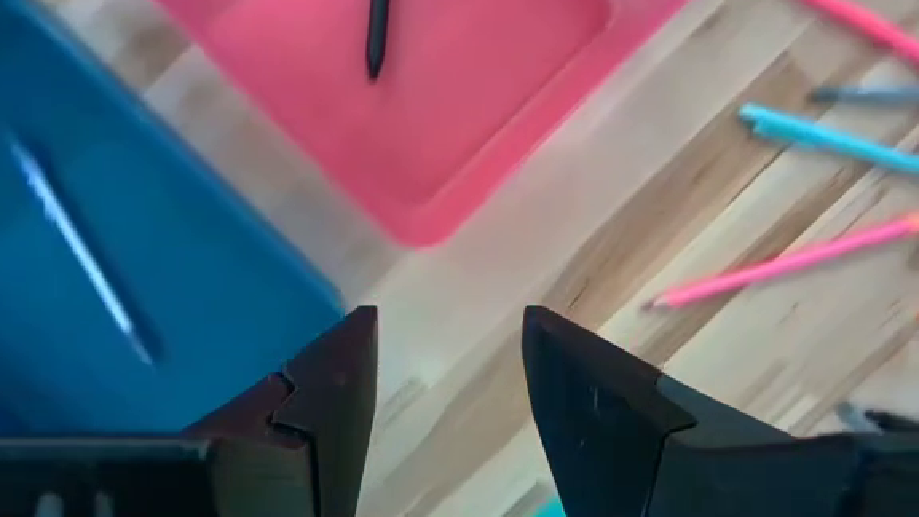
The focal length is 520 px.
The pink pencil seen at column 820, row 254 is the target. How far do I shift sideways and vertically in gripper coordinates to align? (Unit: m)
right 0.229m, down 0.053m
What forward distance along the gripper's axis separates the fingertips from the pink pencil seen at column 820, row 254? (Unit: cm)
18.3cm
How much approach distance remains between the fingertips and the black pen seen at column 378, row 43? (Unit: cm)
19.1cm
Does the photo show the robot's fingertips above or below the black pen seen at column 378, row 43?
below
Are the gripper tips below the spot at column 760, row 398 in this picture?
no
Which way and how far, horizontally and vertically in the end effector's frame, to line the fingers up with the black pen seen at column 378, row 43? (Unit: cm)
left 2.8cm, up 6.1cm
